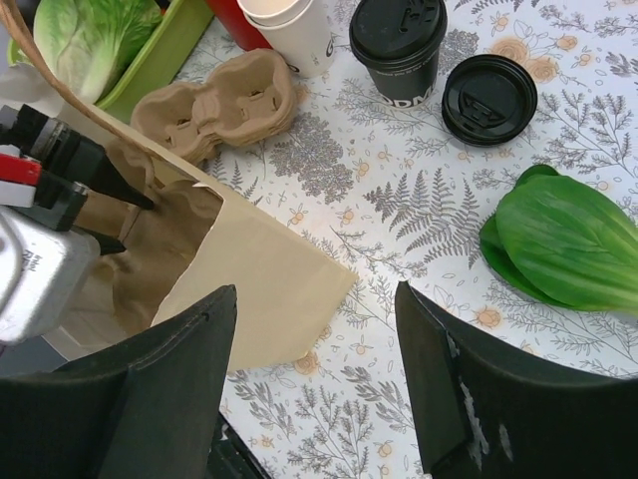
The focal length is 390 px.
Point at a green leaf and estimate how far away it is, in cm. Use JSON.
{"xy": [565, 235], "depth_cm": 31.8}
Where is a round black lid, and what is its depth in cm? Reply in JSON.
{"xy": [389, 29], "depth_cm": 35.3}
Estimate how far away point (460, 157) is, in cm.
42.6
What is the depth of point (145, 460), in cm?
7.4
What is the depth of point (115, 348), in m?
0.086
